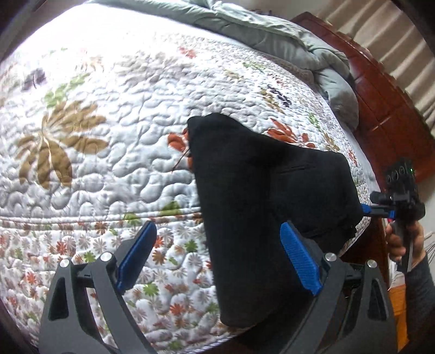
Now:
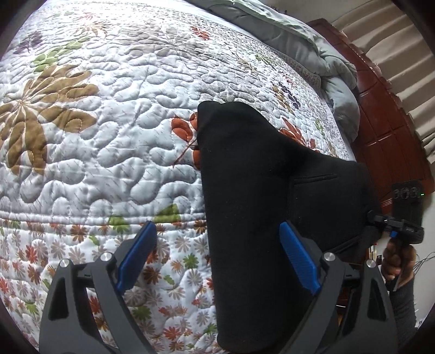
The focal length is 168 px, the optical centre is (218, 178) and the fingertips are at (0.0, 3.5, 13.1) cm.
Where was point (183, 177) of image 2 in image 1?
[181, 179]
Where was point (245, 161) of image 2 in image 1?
[227, 160]
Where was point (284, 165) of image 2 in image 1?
[263, 161]
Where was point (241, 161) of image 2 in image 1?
[223, 161]
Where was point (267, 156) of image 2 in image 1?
[245, 154]
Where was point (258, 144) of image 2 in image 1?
[236, 145]
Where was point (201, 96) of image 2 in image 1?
[191, 112]
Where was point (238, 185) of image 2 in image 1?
[223, 180]
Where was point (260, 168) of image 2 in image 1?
[239, 165]
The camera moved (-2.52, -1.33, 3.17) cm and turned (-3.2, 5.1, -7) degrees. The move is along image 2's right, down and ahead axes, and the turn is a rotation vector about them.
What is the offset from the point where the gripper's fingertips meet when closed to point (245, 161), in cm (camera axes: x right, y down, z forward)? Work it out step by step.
In image 1: (227, 160)
Lens distortion: small
Corrected for the turn = (227, 160) rotated by (3.2, -5.1, 7) degrees = (215, 151)
Disparity in x = 215 - 245 = -30 px
Pixels from centre = 215 - 218 = -3 px
Depth = (focal length * move right - pixels from centre * move ahead) / disparity = (168 * (-2.52) - (-3) * 3.17) / (-30) = (-423.36 - (-9.51)) / (-30) = -413.85 / (-30) = 13.8 cm
Right of the camera = (x - centre x) * depth / focal length = (245 - 218) * 13.8 / 168 = 2.2 cm
Down from the camera = (y - centre y) * depth / focal length = (161 - 178) * 13.8 / 168 = -1.4 cm
Offset = (right, down, depth) - fingertips = (2.2, -1.4, 13.8) - (0.0, 3.5, 13.1) = (2.2, -4.9, 0.7) cm
Would closing now pinch that exact spot? no
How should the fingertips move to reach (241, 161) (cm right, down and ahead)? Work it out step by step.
In image 1: (223, 161)
Lens distortion: small
Corrected for the turn = (223, 161) rotated by (3.2, -5.1, 7) degrees = (211, 151)
Disparity in x = 211 - 241 = -30 px
Pixels from centre = 211 - 218 = -7 px
Depth = (focal length * move right - pixels from centre * move ahead) / disparity = (168 * (-2.52) - (-7) * 3.17) / (-30) = (-423.36 - (-22.19)) / (-30) = -401.17 / (-30) = 13.4 cm
Right of the camera = (x - centre x) * depth / focal length = (241 - 218) * 13.4 / 168 = 1.8 cm
Down from the camera = (y - centre y) * depth / focal length = (161 - 178) * 13.4 / 168 = -1.4 cm
Offset = (right, down, depth) - fingertips = (1.8, -1.4, 13.4) - (0.0, 3.5, 13.1) = (1.8, -4.9, 0.3) cm
Would closing now pinch that exact spot? no
